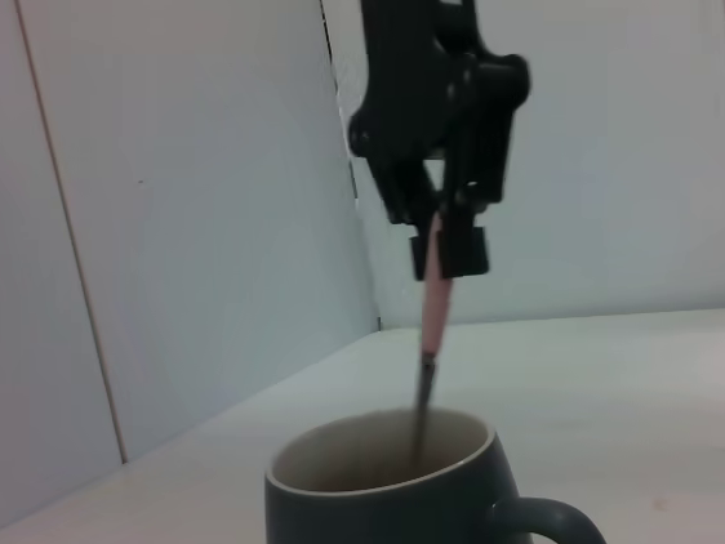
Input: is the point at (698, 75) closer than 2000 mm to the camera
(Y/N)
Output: Y.
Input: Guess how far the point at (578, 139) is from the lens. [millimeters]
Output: 803 mm, roughly.
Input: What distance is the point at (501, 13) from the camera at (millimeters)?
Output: 815 mm.
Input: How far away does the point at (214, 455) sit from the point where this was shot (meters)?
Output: Maybe 0.605 m.
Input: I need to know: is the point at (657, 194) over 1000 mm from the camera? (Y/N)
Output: N.
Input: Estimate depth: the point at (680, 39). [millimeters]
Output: The camera is 737 mm from the point at (680, 39).
